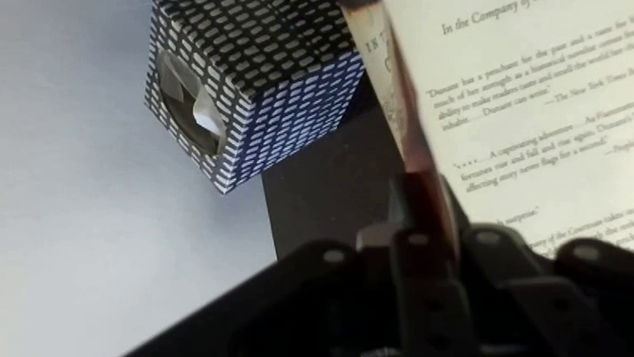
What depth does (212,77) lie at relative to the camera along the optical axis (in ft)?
1.33

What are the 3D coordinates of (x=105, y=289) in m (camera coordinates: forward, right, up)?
(0.890, -0.308, -0.160)

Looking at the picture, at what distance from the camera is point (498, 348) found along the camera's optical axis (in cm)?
10.3

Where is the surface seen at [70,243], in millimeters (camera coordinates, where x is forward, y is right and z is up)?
(822, -334, -88)

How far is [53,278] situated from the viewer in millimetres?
818

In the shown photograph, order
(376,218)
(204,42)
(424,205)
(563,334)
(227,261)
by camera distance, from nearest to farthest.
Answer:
1. (563,334)
2. (424,205)
3. (204,42)
4. (376,218)
5. (227,261)

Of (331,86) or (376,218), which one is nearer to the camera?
(331,86)

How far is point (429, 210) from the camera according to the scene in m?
0.14

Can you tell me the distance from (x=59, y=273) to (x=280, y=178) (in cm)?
36.9

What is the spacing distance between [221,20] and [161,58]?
6.5 cm

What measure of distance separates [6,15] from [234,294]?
2.205 feet

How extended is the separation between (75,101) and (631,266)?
74.6 centimetres

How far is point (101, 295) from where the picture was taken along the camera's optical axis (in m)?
0.89

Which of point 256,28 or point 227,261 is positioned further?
point 227,261

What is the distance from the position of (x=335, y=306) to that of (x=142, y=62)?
74.7 centimetres

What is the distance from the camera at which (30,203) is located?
2.489ft

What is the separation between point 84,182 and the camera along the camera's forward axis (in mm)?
808

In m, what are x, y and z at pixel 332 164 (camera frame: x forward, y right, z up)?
(0.586, 0.015, 0.014)

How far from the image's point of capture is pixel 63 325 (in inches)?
33.71

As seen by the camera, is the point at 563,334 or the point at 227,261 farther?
the point at 227,261

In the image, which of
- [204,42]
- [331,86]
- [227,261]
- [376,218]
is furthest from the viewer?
[227,261]

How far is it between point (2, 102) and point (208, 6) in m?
0.39

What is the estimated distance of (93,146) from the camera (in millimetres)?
797
